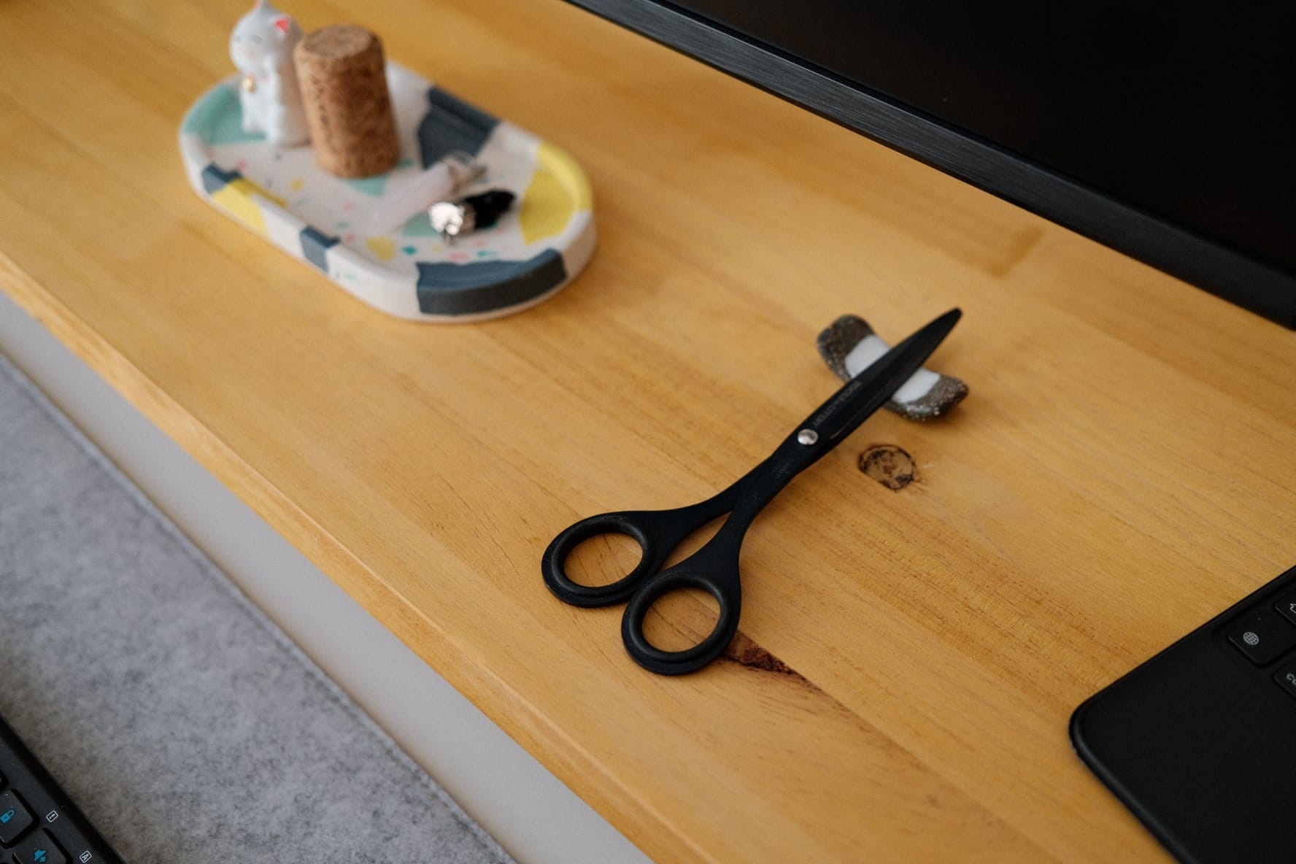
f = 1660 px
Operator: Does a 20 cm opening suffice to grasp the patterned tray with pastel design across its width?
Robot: Yes
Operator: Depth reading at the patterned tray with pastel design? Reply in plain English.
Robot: 58.9 cm.
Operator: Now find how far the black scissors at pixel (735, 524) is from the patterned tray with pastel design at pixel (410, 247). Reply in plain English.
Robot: My estimate is 16.7 cm.
